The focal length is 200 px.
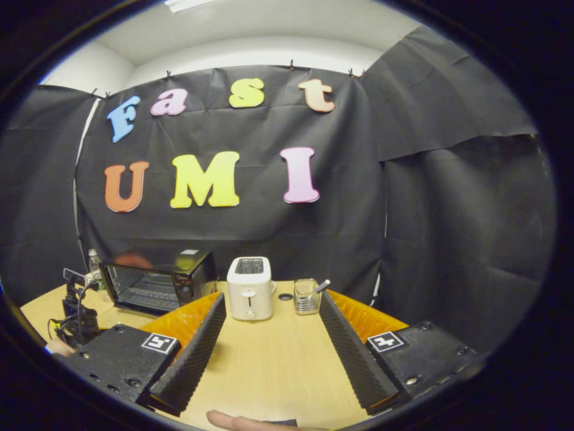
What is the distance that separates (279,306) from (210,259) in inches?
11.11

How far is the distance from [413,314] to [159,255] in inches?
37.38

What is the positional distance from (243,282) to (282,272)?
0.417 metres

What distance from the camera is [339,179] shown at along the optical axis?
858 mm

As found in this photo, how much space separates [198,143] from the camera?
31.73 inches

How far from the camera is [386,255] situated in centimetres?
80.8

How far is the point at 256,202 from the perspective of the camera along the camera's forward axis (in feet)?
2.737

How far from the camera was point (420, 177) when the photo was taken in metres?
0.581

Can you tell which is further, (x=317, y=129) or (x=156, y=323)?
(x=317, y=129)

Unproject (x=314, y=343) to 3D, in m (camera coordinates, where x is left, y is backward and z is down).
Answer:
(-0.075, -0.355, 0.337)

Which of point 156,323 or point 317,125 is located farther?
point 317,125

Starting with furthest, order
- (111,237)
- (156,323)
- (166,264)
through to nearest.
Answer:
(111,237), (166,264), (156,323)

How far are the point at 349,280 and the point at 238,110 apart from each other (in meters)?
1.100

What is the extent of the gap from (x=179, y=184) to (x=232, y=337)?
0.769 m

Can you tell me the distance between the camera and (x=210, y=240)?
0.820 m

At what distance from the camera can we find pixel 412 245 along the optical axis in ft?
2.085

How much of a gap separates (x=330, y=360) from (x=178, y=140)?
1.119m

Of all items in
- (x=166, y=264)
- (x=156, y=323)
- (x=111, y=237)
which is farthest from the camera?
(x=111, y=237)

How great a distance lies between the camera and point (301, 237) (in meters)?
0.851

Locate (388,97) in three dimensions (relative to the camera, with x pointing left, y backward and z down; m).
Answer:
(-0.509, -0.657, -0.631)

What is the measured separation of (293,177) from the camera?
2.751 feet

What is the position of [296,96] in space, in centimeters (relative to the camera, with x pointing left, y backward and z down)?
(-7.2, -83.0, -70.6)
